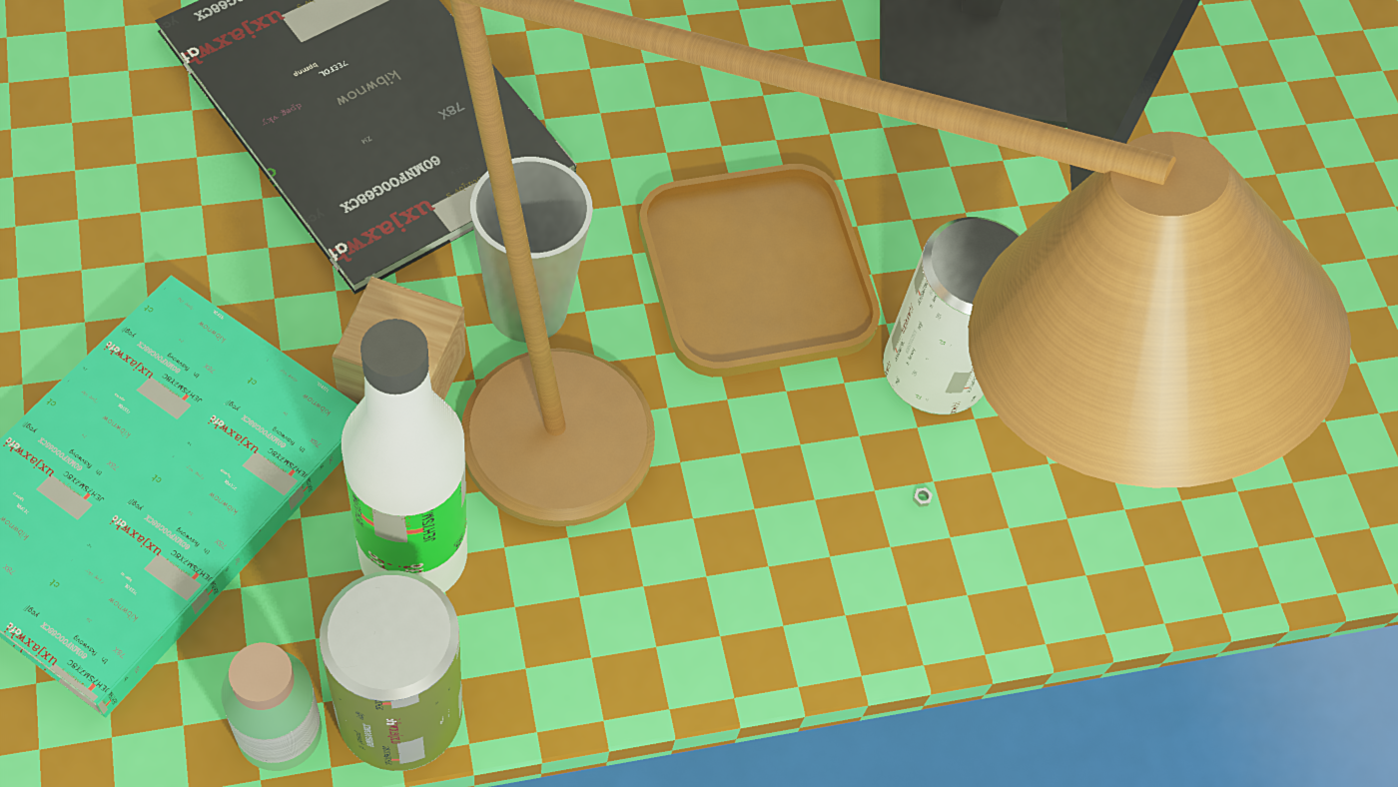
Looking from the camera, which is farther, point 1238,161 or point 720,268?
point 1238,161

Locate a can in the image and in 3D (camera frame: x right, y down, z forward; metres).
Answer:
(393, 669), at (-0.144, 0.130, 0.851)

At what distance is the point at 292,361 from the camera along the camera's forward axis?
1.036 metres

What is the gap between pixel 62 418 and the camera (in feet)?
3.293

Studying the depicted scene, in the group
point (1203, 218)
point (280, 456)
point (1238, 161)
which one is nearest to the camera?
point (1203, 218)

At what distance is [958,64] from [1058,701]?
2.345ft

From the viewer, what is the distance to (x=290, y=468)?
1003 mm

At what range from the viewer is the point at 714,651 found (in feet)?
3.284

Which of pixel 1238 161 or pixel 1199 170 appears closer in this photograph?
pixel 1199 170

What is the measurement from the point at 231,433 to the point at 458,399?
0.132 meters

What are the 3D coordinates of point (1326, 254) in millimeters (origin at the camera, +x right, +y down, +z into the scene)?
(409, -91, 1175)

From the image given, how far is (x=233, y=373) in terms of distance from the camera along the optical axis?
102.8cm

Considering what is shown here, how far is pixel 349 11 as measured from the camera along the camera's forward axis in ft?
3.850

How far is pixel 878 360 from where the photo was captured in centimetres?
110.2

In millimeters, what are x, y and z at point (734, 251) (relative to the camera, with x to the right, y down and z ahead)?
(22, -89, 1125)

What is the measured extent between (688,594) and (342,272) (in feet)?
0.953

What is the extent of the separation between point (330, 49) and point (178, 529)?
34.7cm

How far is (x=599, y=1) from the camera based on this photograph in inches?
47.77
